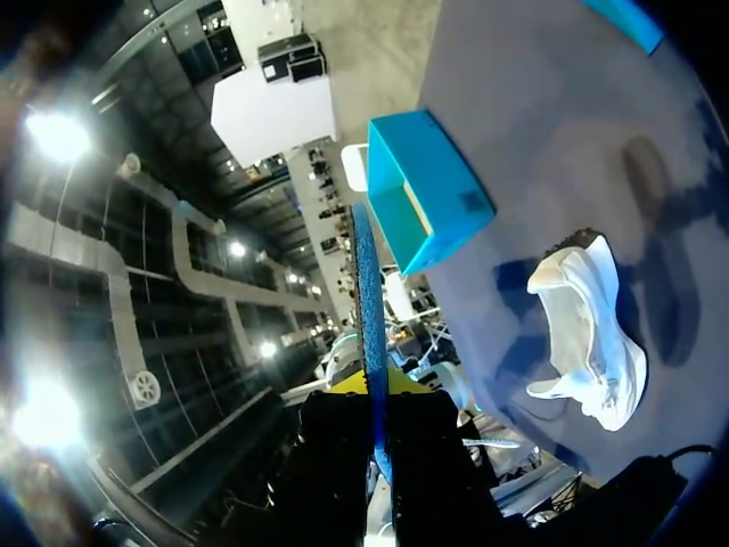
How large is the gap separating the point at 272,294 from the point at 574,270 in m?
7.788

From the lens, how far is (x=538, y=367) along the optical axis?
424 mm

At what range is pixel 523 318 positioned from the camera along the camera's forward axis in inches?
17.28

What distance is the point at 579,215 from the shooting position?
0.228m

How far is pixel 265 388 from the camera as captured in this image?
5964mm

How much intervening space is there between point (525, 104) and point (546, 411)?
62.4cm

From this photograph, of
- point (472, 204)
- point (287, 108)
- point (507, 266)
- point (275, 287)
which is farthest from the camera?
point (275, 287)

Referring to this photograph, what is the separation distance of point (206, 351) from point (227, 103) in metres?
5.599

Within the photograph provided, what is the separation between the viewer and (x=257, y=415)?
513.1 centimetres

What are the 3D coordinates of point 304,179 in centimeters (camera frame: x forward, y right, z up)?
(649.5, -227.0, 301.6)

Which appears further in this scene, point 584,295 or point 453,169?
point 453,169

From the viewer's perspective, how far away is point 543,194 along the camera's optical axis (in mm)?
276

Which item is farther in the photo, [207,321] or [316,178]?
[316,178]

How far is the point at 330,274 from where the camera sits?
6.927 meters

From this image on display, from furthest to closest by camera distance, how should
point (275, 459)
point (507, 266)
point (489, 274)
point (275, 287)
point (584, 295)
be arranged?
point (275, 287) → point (275, 459) → point (489, 274) → point (507, 266) → point (584, 295)

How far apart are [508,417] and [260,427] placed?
6694 mm

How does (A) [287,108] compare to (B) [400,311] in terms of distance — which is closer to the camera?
(B) [400,311]

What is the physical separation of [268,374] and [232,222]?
4.930 m

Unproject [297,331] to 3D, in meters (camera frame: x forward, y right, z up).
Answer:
(7.382, -2.691, -1.653)

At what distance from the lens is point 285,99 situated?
3759 millimetres

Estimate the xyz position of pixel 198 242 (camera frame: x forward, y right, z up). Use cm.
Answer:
(509.1, -493.1, 103.4)

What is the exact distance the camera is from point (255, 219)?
7.051m

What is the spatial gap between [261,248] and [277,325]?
2611 millimetres
